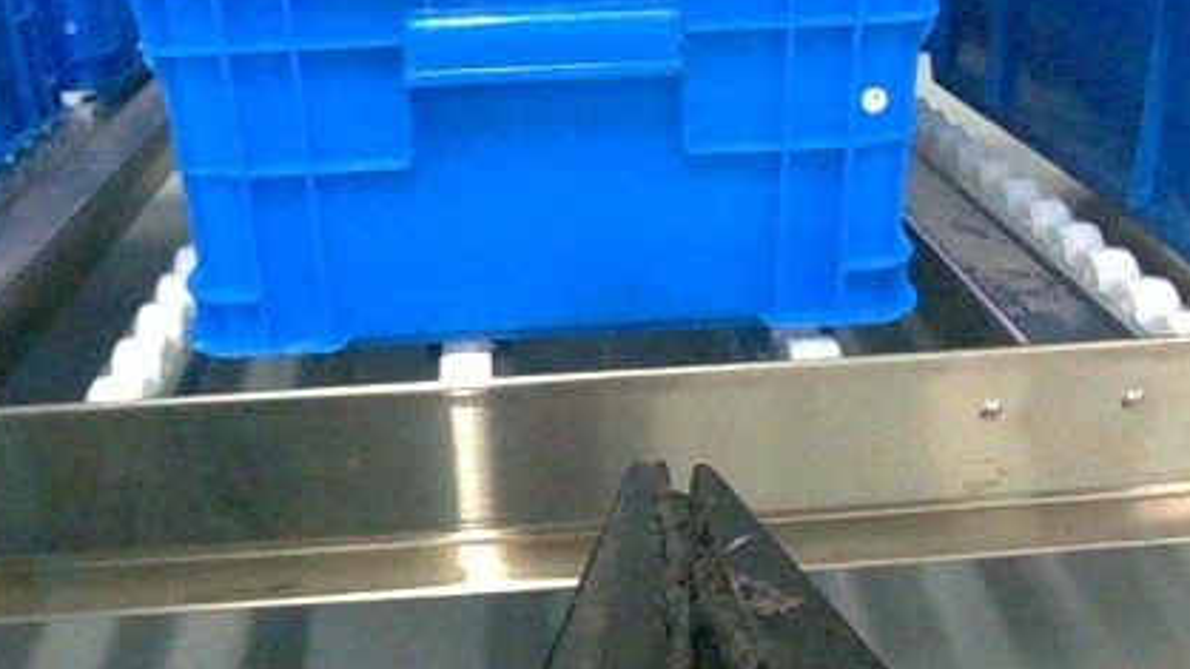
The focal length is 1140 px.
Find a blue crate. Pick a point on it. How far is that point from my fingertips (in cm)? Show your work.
Where the fingertips would meet: at (651, 522), depth ≈ 10.1 cm
Blue crate: at (548, 98), depth ≈ 44.5 cm
Forward = object depth - fingertip depth = 44.5 - 10.1 = 34.4 cm
Right of the fingertips ≈ -1.0 cm
Down from the fingertips ≈ -8.8 cm
Distance = √(forward² + right² + down²) = √(34.4² + (-1.0)² + (-8.8)²) = 35.5 cm
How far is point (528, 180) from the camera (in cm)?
46.1
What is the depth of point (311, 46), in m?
0.430
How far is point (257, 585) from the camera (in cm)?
44.8
